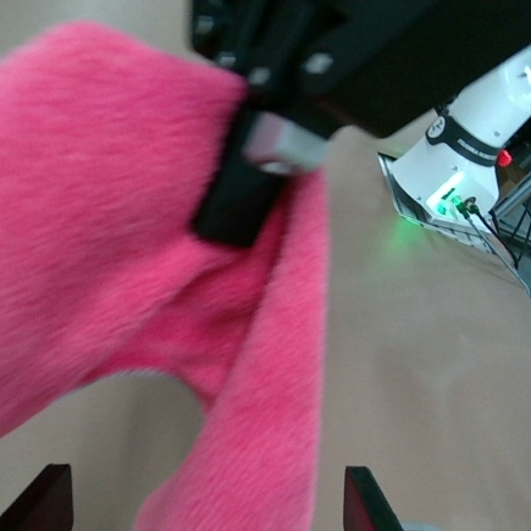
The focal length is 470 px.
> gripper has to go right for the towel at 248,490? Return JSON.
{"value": true}
